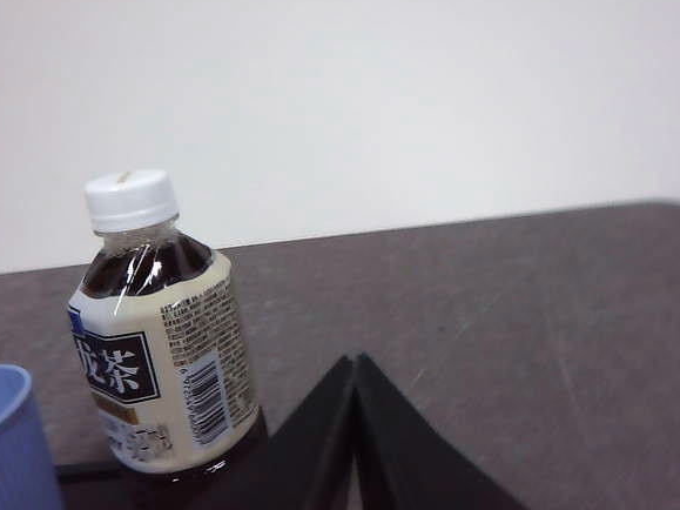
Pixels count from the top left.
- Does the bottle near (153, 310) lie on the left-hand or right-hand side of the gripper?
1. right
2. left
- 2
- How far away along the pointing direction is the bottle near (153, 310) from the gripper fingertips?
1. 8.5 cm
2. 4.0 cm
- 1
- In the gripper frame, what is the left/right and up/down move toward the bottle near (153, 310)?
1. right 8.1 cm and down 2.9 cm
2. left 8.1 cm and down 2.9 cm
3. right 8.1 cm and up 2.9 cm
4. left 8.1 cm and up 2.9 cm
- 2
